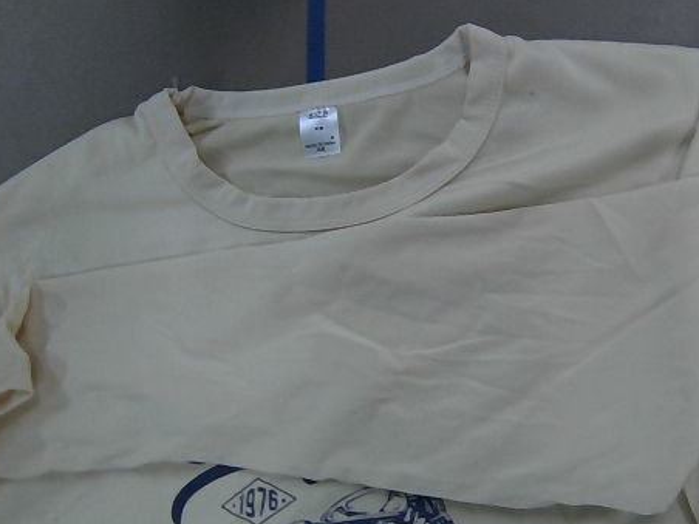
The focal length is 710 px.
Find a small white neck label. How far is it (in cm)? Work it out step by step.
Position in the image: (320, 121)
Opposite edges: (318, 107), (321, 156)
Apparent size = sqrt((321 - 318)^2 + (156 - 107)^2) = 49 px
Actual size ≈ 2.6 cm
Depth = focal length * actual size / apparent size = 710 * 2.6 / 49 = 37.7 cm
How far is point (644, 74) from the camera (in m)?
0.338
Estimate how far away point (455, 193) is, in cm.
35.0
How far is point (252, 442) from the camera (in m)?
0.353
